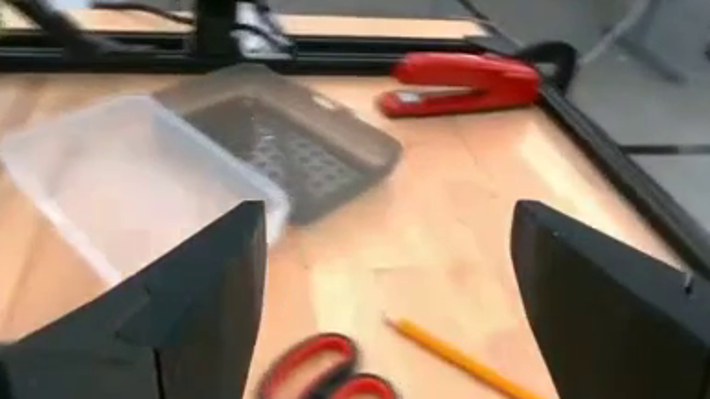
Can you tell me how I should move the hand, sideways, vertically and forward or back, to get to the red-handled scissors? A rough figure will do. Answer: Left: 0.00 m, down: 0.21 m and forward: 0.17 m
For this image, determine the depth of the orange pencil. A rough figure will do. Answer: 0.37 m
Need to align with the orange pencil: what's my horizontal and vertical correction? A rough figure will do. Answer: Right: 0.06 m and down: 0.21 m
